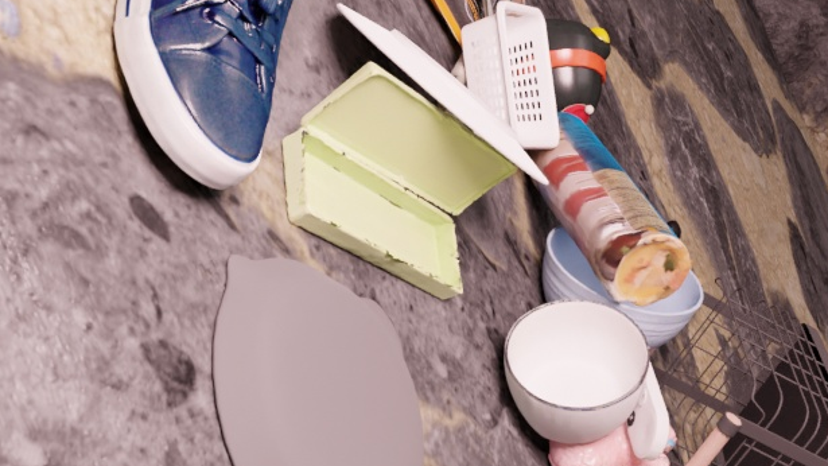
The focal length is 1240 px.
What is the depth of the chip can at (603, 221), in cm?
110.7
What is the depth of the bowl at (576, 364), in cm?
97.8
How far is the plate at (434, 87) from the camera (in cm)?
94.6
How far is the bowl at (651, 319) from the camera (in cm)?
112.0
